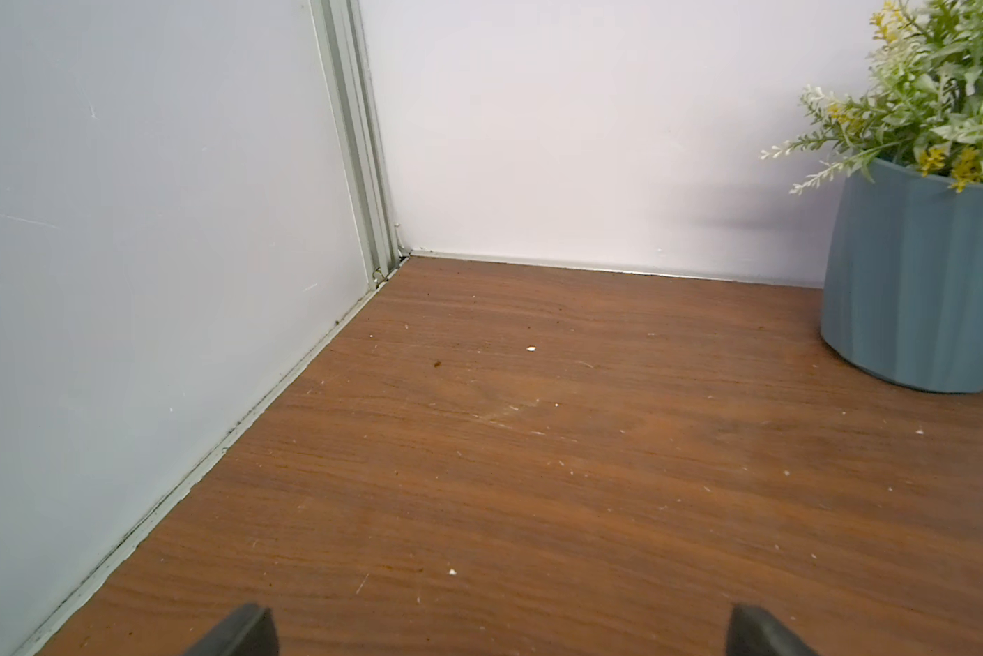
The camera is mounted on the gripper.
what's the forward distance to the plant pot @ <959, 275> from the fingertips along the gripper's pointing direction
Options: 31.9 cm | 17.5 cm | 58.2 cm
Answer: 17.5 cm
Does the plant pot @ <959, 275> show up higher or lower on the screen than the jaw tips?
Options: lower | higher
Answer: higher
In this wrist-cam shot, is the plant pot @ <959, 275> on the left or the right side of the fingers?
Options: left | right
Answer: right
